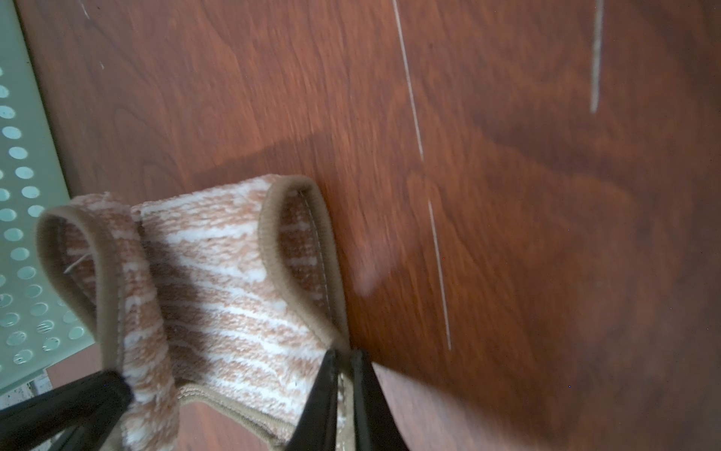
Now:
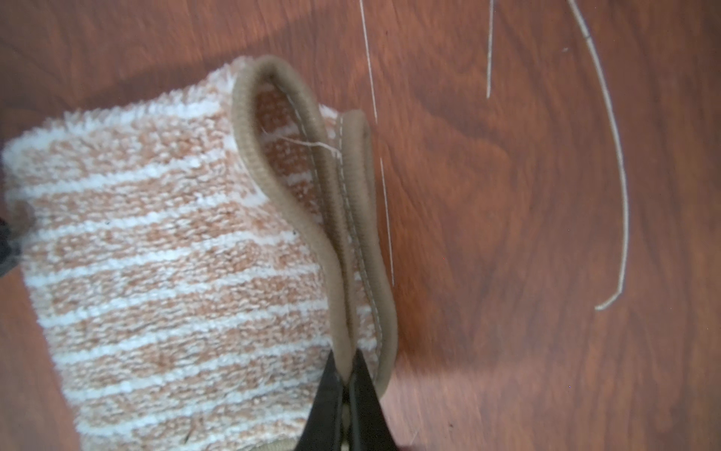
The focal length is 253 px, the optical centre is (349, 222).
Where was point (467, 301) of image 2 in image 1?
[549, 384]
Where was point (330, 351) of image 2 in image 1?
moved
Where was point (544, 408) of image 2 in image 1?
out of view
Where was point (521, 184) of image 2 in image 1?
[647, 234]
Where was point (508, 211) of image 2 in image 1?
[620, 273]
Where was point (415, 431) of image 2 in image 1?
out of view
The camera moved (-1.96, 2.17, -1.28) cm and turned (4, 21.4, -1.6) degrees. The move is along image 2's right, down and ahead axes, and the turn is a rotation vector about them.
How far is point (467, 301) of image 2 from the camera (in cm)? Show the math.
Same point in image 1: (549, 384)
Lens distortion: small, but non-square pixels can throw off triangulation
Depth: about 9.9 cm
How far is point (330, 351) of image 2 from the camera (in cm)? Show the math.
Same point in image 1: it moved, so can't triangulate
Depth: about 9.1 cm
